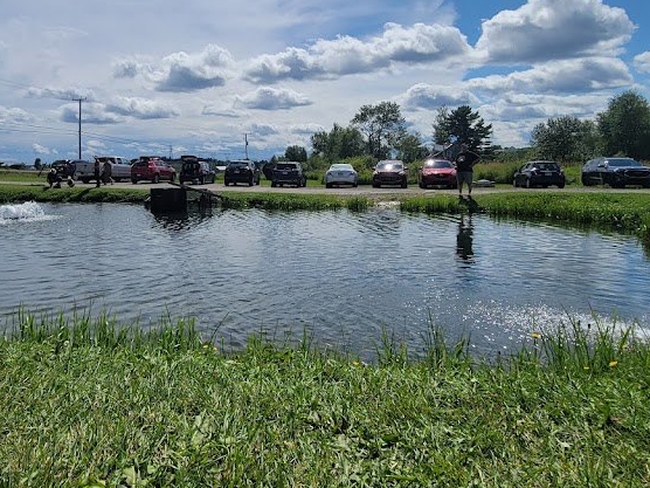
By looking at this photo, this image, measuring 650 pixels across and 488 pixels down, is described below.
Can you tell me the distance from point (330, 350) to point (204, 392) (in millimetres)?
3206

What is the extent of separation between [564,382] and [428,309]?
5.05 meters

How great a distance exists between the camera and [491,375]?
6265mm

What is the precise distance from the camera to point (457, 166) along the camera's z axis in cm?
2992

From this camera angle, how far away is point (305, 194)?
35.1 metres

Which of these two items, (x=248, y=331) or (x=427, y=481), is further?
(x=248, y=331)

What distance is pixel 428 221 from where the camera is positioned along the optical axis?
24625 mm

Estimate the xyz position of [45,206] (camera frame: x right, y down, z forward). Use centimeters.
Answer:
(-1742, -223, 3006)

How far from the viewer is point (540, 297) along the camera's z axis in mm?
12230

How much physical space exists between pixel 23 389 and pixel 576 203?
26605mm

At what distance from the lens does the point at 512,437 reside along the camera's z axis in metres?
4.45

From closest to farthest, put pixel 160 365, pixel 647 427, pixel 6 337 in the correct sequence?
pixel 647 427 → pixel 160 365 → pixel 6 337

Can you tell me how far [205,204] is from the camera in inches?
1177

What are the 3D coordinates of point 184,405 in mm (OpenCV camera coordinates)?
(-1214, 1350, 4466)

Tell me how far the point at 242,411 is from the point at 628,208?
23.5 metres

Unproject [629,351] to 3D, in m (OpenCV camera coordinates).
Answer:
(3.83, 1.33, 7.92)

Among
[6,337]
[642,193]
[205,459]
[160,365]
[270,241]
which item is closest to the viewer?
[205,459]

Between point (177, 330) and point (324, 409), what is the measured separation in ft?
13.4

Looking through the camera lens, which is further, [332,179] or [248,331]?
[332,179]

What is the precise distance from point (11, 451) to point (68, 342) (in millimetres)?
3360

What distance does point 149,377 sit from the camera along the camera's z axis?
516 cm

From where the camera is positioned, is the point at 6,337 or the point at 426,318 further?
the point at 426,318

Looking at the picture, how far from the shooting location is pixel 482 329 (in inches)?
394
